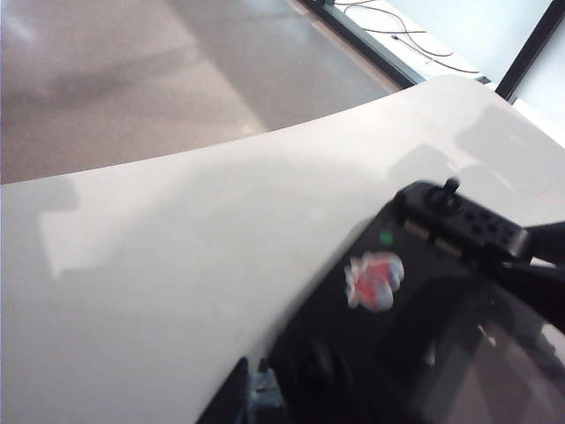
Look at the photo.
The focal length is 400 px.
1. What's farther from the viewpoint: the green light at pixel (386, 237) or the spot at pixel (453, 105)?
The spot at pixel (453, 105)
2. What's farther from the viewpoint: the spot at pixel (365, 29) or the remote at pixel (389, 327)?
The spot at pixel (365, 29)
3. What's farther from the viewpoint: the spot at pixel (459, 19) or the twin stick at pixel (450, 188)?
The spot at pixel (459, 19)
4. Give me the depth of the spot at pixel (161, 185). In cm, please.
32.4 centimeters
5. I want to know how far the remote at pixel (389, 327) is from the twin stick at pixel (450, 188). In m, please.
0.132 meters
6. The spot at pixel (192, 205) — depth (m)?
0.317 meters
